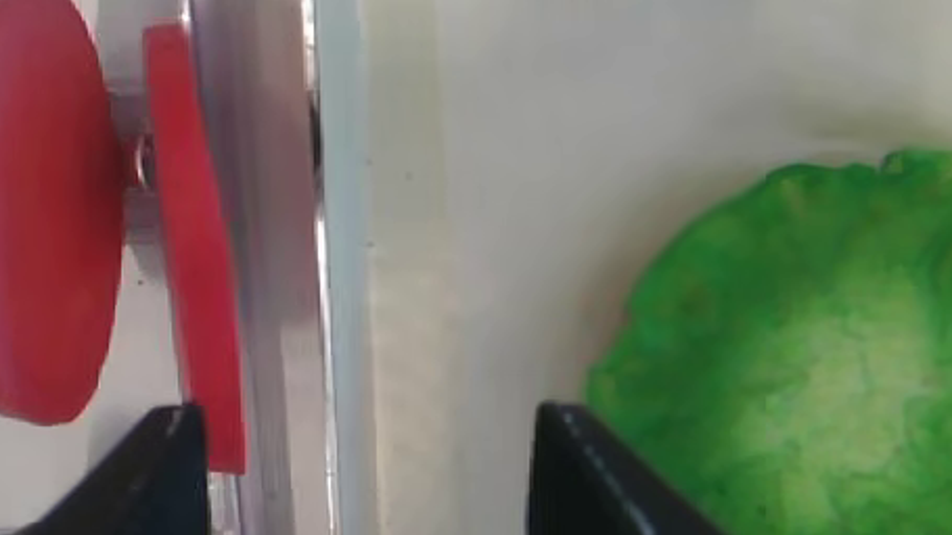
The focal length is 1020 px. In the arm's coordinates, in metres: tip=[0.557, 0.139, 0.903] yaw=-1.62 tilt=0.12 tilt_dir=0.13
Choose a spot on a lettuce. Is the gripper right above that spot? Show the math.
Lettuce: pixel (817, 364)
Spot straight below the gripper: (372, 196)
Gap right in the image ≈ 0.096 m
Gap up in the image ≈ -0.032 m
Image right, in the arm's axes = (cos(yaw), sin(yaw)) = (cos(-1.62), sin(-1.62)) = (-0.049, -0.999)
Image up, in the arm's axes = (-sin(yaw), cos(yaw)) = (0.999, -0.049)
Move = gap right × image right + gap up × image up = 0.096 × (-0.049, -0.999) + (-0.032) × (0.999, -0.049) = (-0.037, -0.094) m
Goal = tip + move = (0.557, 0.139) + (-0.037, -0.094) = (0.520, 0.045) m
Distance to move = √((-0.037)² + (-0.094)²) = 0.101 m
Lined up (within 0.02 m)? 0.101 ≥ 0.02, so no
